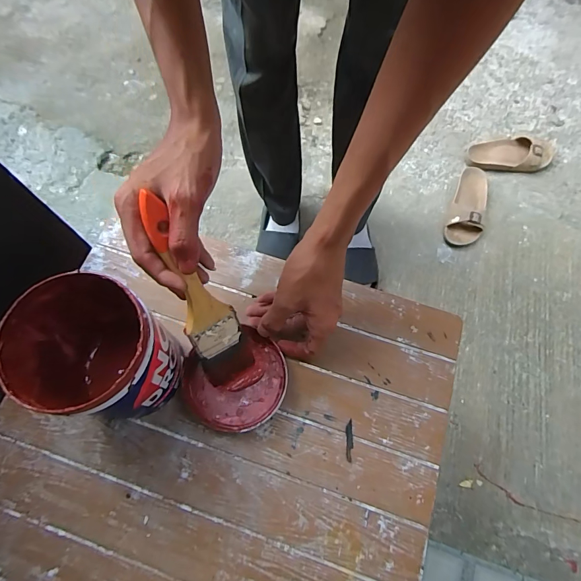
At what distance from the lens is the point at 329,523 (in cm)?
35.8

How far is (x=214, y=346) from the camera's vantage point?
0.35m

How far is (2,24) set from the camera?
1.29m

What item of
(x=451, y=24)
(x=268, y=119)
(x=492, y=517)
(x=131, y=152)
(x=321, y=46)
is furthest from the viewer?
(x=321, y=46)

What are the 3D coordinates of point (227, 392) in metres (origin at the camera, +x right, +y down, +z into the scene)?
(-0.068, 0.110, 0.401)

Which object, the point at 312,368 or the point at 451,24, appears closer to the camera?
the point at 451,24

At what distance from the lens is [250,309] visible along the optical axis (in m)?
0.41

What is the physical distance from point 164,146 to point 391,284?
751mm

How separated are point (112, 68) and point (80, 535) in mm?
1331

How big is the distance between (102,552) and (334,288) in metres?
0.33

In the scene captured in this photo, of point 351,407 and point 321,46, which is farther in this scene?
point 321,46

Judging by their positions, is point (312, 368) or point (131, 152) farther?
point (131, 152)

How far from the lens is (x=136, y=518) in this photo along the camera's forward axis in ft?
1.18

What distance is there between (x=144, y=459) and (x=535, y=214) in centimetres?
111.6

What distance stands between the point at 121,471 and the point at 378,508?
0.26m

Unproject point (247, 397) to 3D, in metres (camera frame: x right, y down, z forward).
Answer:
(-0.046, 0.114, 0.399)

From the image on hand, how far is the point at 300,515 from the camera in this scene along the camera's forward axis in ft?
1.18

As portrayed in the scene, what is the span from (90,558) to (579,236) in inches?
48.34

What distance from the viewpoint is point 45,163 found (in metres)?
1.05

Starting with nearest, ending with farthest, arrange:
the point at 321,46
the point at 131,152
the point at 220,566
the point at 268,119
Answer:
the point at 220,566, the point at 268,119, the point at 131,152, the point at 321,46

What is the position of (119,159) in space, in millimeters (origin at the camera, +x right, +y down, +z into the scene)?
(-490, -375, 1068)

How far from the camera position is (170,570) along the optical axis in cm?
34.4

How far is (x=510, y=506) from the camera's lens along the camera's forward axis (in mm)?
762
